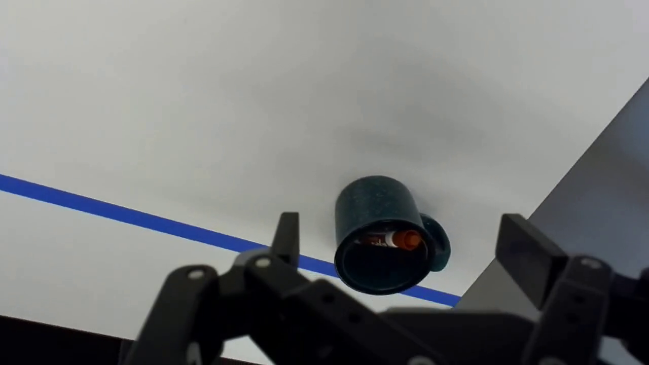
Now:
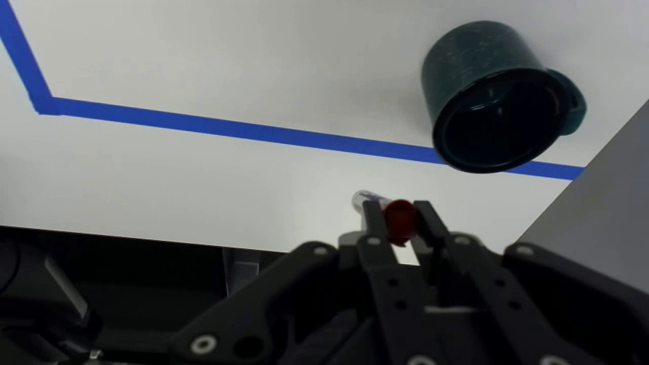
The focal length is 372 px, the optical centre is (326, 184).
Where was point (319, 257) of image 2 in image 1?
on the gripper
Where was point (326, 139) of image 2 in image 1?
[251, 243]
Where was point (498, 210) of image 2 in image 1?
hidden
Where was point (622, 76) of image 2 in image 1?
[481, 232]
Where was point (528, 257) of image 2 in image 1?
on the gripper
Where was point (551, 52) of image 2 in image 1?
[434, 206]
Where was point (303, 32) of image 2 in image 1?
[246, 158]
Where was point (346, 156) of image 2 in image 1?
hidden
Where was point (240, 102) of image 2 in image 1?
[179, 201]
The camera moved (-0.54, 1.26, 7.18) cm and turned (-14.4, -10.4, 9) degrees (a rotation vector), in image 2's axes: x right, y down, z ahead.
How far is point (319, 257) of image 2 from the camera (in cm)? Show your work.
Match in image 1: it moves with the camera, so can't triangulate
Depth ≈ 11.5 cm
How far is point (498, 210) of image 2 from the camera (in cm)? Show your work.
Match in image 1: hidden, so can't triangulate
Depth ≈ 51.5 cm
